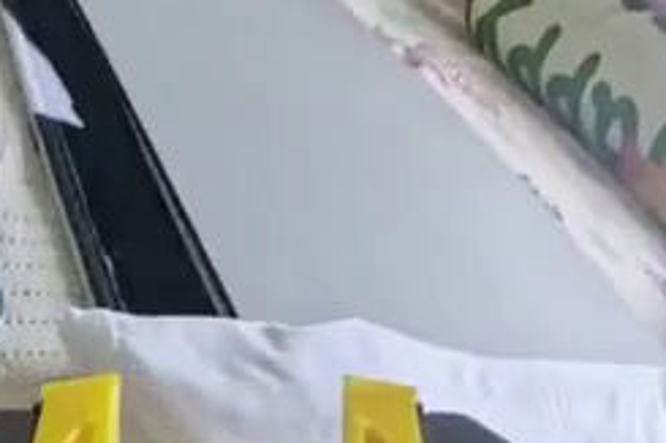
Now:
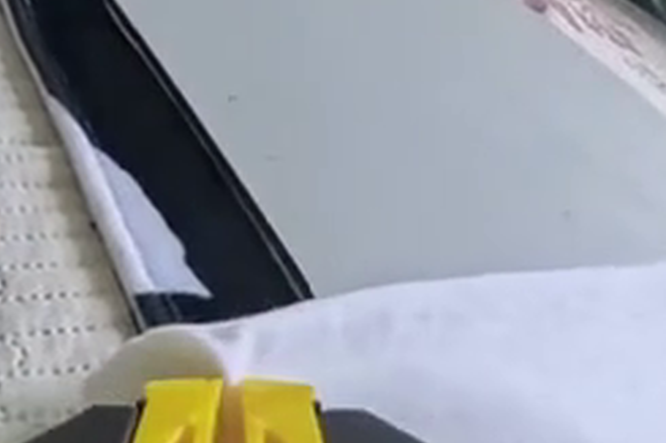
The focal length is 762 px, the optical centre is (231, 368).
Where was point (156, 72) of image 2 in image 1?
[79, 18]
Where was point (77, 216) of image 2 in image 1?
[6, 76]
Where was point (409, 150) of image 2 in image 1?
[249, 103]
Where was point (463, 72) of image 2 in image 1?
[319, 79]
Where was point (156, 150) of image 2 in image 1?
[67, 56]
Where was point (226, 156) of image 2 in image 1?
[114, 70]
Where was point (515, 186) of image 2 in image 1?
[328, 144]
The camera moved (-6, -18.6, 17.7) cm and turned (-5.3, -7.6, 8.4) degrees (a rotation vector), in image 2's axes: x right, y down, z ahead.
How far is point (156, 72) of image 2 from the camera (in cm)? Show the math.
Match in image 1: (79, 18)
Lens distortion: too large to triangulate
Estimated depth ≈ 51.6 cm
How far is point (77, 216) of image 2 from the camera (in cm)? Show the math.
Match in image 1: (6, 76)
Lens distortion: too large to triangulate
Estimated depth ≈ 40.3 cm
